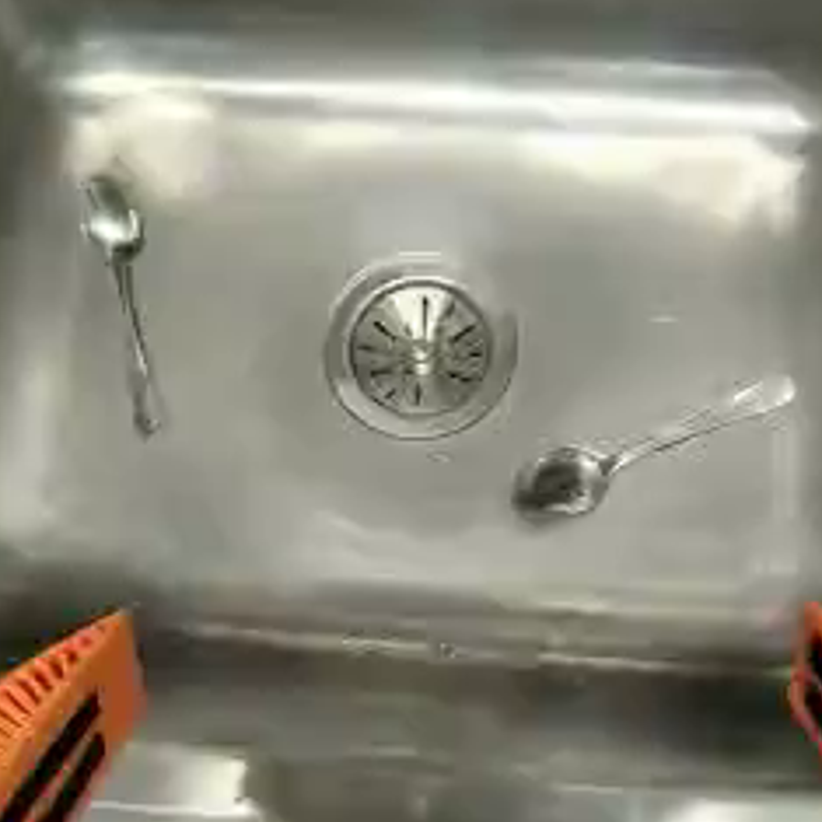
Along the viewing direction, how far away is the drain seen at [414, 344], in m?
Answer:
0.486 metres.
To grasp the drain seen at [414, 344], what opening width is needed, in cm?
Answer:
10.6 centimetres.
